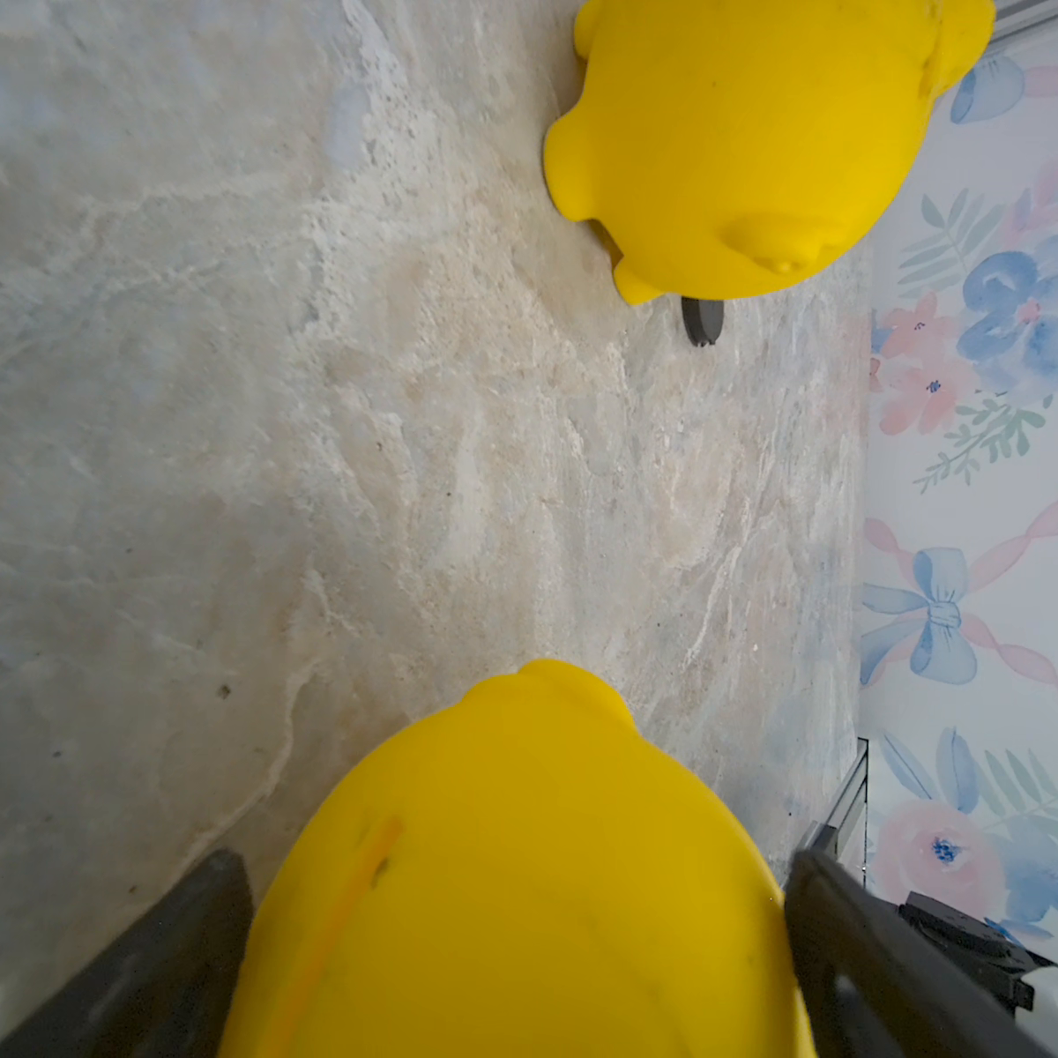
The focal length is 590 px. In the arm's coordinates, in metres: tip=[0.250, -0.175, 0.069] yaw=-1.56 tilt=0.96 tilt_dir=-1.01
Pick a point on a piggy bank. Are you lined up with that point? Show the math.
Piggy bank: at (741, 134)
Where the gripper would land if it went straight down: (318, 776)
Error right in the picture ≈ 0.083 m
Error up in the picture ≈ 0.146 m
Picture right, in the arm's axes = (cos(yaw), sin(yaw)) = (cos(-1.56), sin(-1.56)) = (0.011, -1.000)
Picture up, in the arm's axes = (-sin(yaw), cos(yaw)) = (1.000, 0.011)
Move = error right × picture right + error up × picture up = 0.083 × (0.011, -1.000) + 0.146 × (1.000, 0.011) = (0.147, -0.081) m
New position = tip + move = (0.250, -0.175) + (0.147, -0.081) = (0.397, -0.256) m
Distance to move = √(0.147² + (-0.081)²) = 0.168 m
Lined up (within 0.02 m)? 0.168 ≥ 0.02, so no
